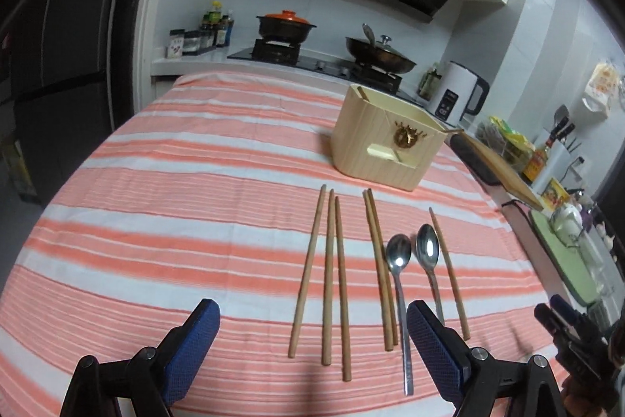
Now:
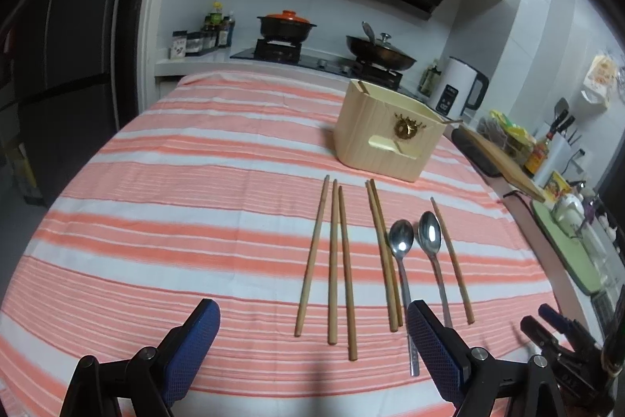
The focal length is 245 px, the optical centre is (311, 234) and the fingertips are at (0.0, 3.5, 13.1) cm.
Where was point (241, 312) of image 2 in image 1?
[233, 332]
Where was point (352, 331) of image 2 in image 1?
[346, 351]
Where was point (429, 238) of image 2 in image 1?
[427, 252]
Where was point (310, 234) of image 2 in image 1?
[305, 248]
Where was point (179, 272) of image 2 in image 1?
[171, 289]
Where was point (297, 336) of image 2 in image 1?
[290, 357]
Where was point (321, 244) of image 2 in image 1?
[316, 259]
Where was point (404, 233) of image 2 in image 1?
[402, 248]
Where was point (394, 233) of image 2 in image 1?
[391, 248]
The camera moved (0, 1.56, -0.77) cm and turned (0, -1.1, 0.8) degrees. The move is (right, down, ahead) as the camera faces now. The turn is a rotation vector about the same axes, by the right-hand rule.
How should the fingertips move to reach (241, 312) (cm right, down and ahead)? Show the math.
In image 1: (233, 332)
Lens distortion: too large to triangulate
Estimated depth ~ 18.8 cm
Right of the camera ~ -5.8 cm
Down from the camera ~ 6.4 cm
Offset = (right, down, depth) - fingertips = (-5.8, 6.4, 18.8) - (0.0, 3.5, 13.1) = (-5.8, 2.9, 5.7) cm
Would the fingertips close on that exact spot? no
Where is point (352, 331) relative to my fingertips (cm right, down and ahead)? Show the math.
In image 1: (346, 351)
Lens distortion: too large to triangulate
Estimated depth ~ 19.6 cm
Right of the camera ~ 3.5 cm
Down from the camera ~ 8.3 cm
Offset = (right, down, depth) - fingertips = (3.5, 8.3, 19.6) - (0.0, 3.5, 13.1) = (3.5, 4.8, 6.5) cm
Would the fingertips close on that exact spot? no
